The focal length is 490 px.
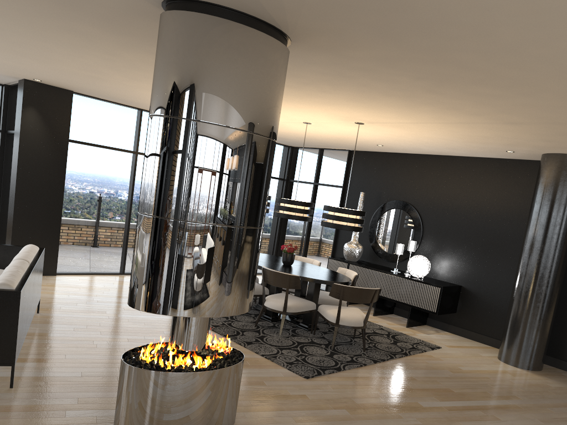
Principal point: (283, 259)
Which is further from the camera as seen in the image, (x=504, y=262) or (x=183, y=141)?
(x=504, y=262)

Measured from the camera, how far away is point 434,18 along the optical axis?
2.51 m

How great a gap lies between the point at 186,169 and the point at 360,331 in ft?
14.9

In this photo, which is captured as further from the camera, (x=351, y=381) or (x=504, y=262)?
(x=504, y=262)

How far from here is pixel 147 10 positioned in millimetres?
3077

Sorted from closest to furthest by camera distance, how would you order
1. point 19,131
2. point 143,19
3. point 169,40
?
point 169,40 → point 143,19 → point 19,131

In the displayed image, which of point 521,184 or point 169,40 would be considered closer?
point 169,40

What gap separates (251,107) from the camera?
2.99 metres

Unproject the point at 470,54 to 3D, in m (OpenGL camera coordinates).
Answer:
(1.13, 1.24, -2.96)

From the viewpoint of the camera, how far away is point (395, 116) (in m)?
5.26

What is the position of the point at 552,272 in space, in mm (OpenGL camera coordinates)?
(3355, -165, -6088)

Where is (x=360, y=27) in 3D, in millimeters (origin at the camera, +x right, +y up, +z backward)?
(440, 1329, -2807)

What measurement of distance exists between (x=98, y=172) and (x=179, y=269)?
5375 millimetres

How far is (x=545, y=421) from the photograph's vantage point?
4628 mm

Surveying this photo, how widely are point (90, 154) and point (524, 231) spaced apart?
21.4 ft

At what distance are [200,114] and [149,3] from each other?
0.77m

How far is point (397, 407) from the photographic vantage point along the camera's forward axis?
4417 millimetres

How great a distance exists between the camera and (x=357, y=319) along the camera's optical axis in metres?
5.87

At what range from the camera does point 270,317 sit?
261 inches

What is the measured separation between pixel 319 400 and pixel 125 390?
1822 millimetres

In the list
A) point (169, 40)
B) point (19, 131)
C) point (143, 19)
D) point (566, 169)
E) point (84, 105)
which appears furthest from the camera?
point (84, 105)

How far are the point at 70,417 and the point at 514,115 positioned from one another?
4.37 meters

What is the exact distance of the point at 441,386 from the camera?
16.9ft
